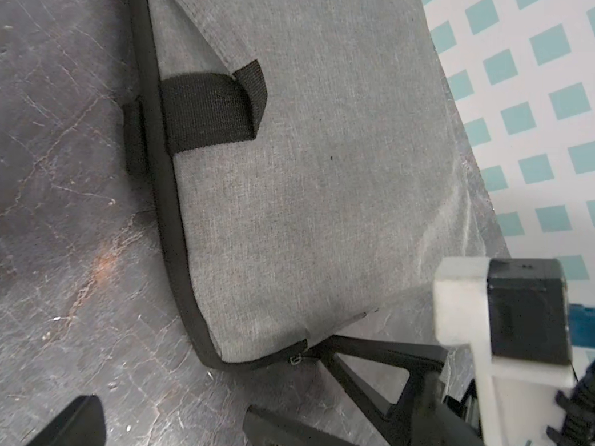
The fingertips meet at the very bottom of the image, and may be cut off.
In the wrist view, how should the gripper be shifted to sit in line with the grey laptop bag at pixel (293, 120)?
1 inch to the right / 1 inch up

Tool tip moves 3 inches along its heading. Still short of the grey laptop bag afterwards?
yes

